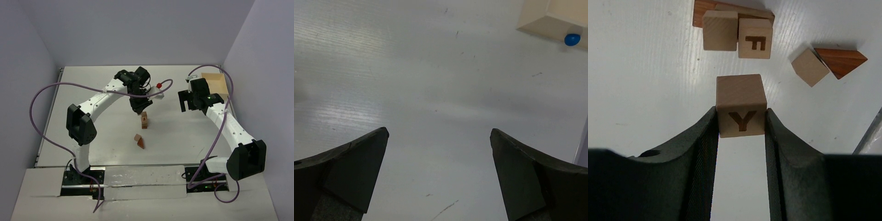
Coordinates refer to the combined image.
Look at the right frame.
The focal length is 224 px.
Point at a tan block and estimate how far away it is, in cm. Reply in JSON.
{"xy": [719, 30], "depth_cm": 19.4}
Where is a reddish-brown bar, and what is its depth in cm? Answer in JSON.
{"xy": [698, 10], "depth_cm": 24.2}
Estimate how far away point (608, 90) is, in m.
0.300
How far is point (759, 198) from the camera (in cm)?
43.8
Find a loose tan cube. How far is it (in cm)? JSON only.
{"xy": [810, 66], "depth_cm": 26.7}
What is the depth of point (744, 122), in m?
0.144
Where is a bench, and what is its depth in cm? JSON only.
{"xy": [632, 60], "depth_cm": 28.1}
